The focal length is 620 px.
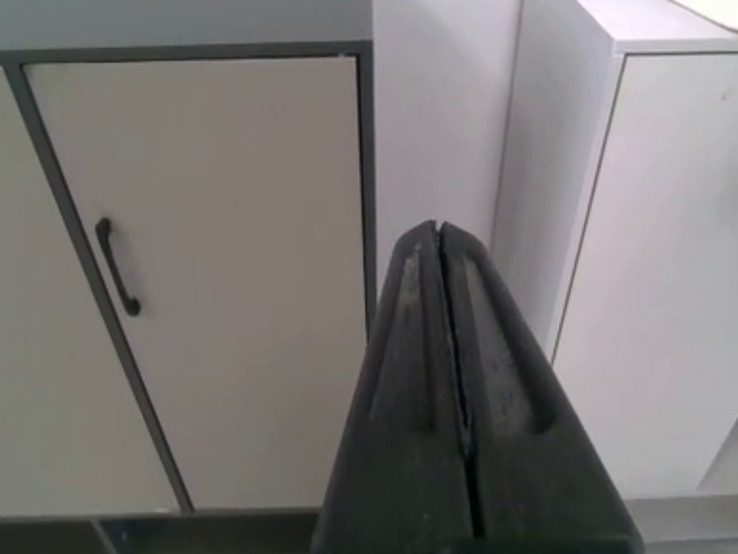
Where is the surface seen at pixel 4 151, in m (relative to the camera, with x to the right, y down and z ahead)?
(-0.221, -0.076, 0.381)

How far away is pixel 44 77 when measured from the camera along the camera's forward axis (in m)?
0.355

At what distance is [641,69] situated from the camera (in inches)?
13.71

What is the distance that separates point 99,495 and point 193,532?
5.87 inches

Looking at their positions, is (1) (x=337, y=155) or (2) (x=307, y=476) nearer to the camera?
(1) (x=337, y=155)

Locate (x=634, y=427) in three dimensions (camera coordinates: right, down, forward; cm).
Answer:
(24.8, 14.0, 57.3)

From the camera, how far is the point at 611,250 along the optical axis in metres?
0.435

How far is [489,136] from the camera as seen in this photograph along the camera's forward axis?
0.609 metres

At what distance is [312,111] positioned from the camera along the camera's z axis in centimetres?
36.9

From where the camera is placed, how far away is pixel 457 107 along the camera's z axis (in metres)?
0.587

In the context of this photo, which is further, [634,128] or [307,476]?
[307,476]

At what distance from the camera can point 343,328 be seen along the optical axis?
1.580ft

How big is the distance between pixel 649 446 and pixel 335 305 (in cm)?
35.4

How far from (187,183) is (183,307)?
10.7cm

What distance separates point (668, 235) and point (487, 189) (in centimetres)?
24.8

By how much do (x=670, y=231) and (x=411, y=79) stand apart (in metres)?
0.267

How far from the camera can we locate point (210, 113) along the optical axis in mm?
369

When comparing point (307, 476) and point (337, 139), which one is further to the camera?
point (307, 476)

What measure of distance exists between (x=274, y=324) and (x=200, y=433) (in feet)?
0.507

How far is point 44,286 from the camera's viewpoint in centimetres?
44.9

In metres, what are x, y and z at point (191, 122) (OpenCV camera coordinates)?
(-0.105, -0.092, 0.372)
